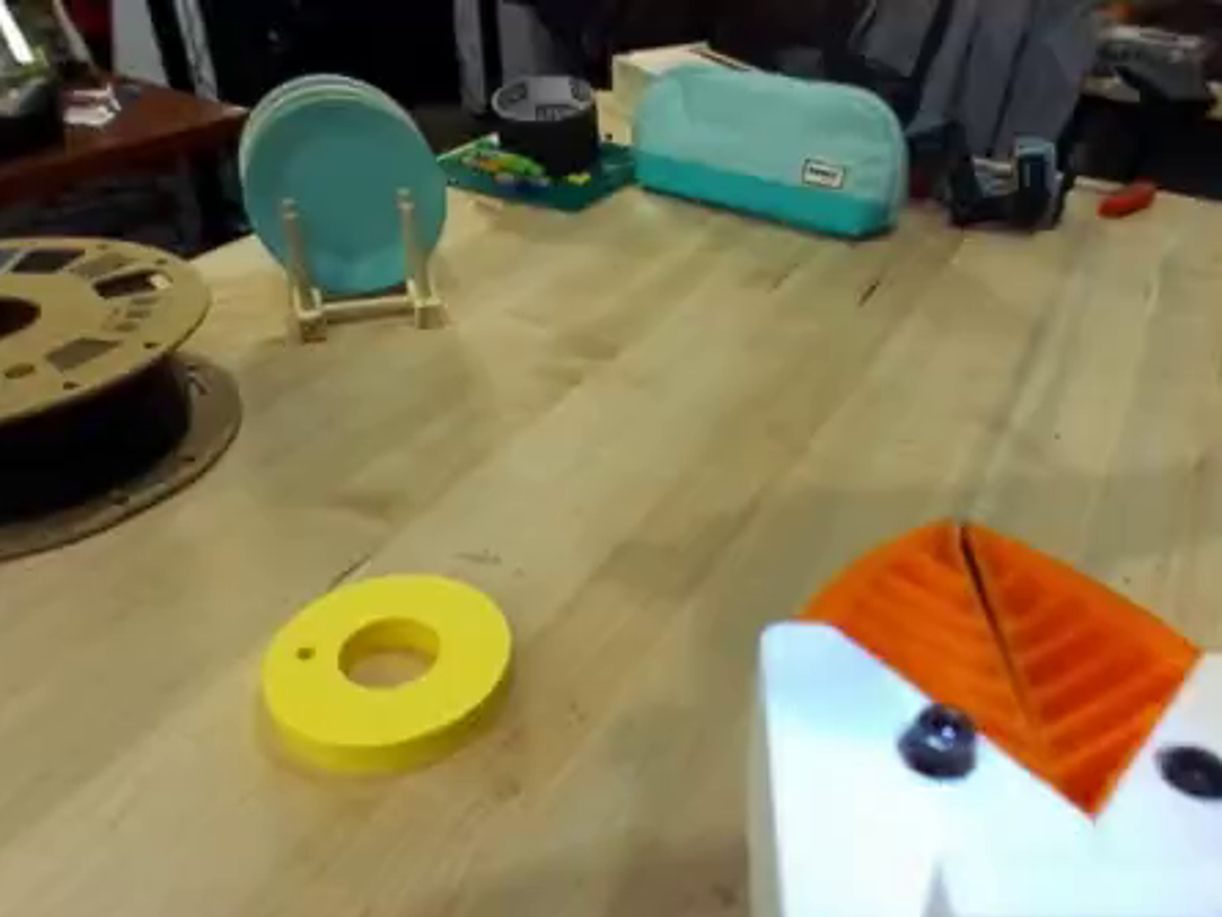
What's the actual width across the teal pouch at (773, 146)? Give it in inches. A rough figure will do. Around 4 inches, I'd say.
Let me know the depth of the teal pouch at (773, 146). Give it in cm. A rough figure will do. About 76 centimetres.
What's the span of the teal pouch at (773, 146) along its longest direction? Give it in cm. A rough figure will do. Around 22 centimetres long.
